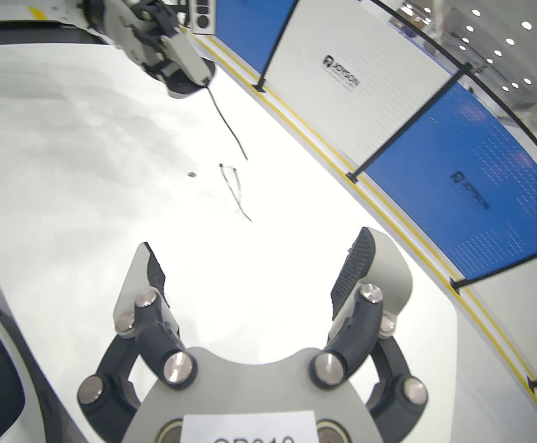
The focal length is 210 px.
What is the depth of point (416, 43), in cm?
126.1
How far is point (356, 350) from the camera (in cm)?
6.1
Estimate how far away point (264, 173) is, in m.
0.41
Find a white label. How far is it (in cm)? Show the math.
Pixel: (249, 426)
Edges: (182, 426), (316, 426)
Size in the image = 316 - 182 = 134 px
Actual size ~ 3.2 cm
Distance = focal length * actual size / size in the image = 210 * 3.2 / 134 = 5.0 cm
